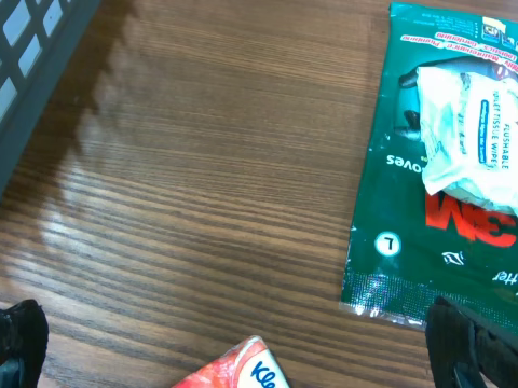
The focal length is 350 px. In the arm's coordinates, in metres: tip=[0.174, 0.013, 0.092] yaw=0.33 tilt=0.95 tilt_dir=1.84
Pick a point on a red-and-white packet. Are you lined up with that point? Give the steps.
Red-and-white packet: at (247, 368)
Spot straight below the gripper: (225, 349)
Offset right in the image ~ 0.011 m
Offset up in the image ~ -0.010 m
Image right, in the arm's axes = (cos(yaw), sin(yaw)) = (cos(0.33), sin(0.33)) = (0.946, 0.324)
Image up, in the arm's axes = (-sin(yaw), cos(yaw)) = (-0.324, 0.946)
Move = offset right * image right + offset up * image up = 0.011 * (0.946, 0.324) + (-0.010) * (-0.324, 0.946) = (0.014, -0.006) m
Target = tip + move = (0.174, 0.013) + (0.014, -0.006) = (0.188, 0.007) m
Length of the move = sqrt(0.014**2 + (-0.006)**2) = 0.015 m
Lined up (within 0.02 m)? 0.015 < 0.02, so yes
